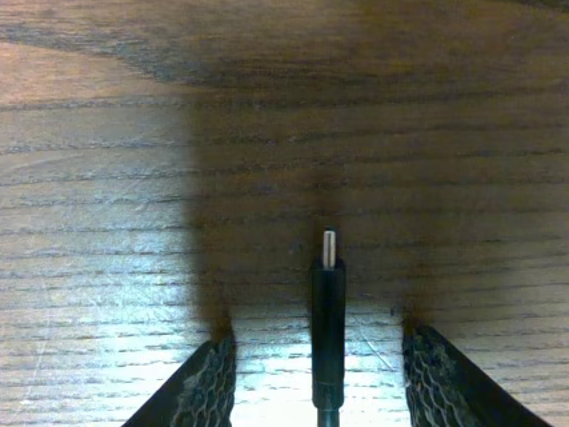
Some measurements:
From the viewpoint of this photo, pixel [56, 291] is 9.4 centimetres away.
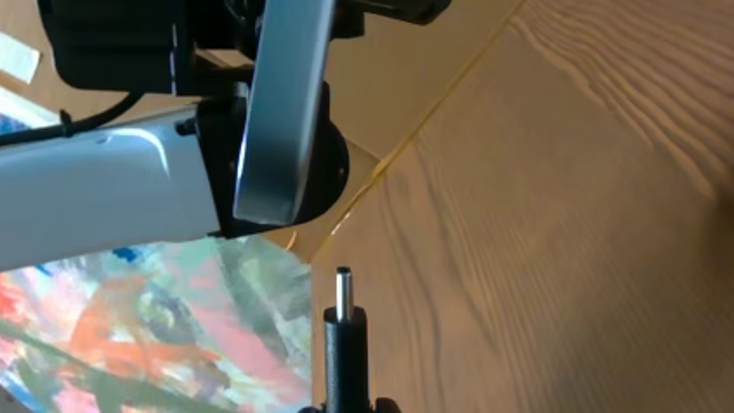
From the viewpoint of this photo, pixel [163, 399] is 108.2 centimetres away.
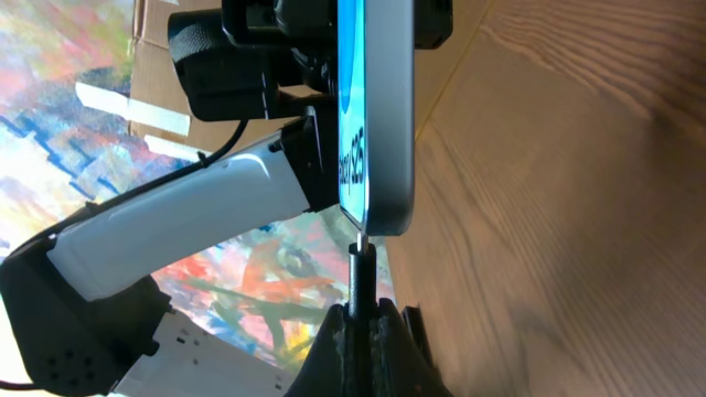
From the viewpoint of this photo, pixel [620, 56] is 35.0 centimetres away.
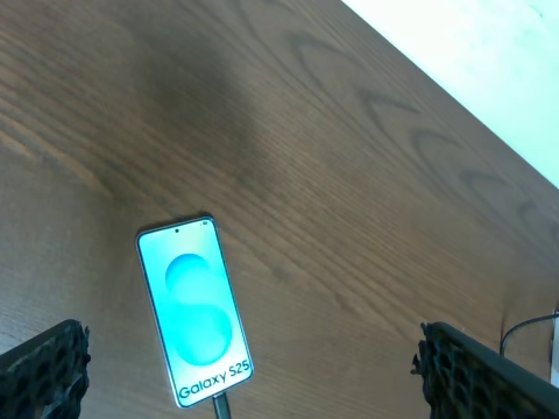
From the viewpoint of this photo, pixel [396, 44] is 51.5 centimetres away.
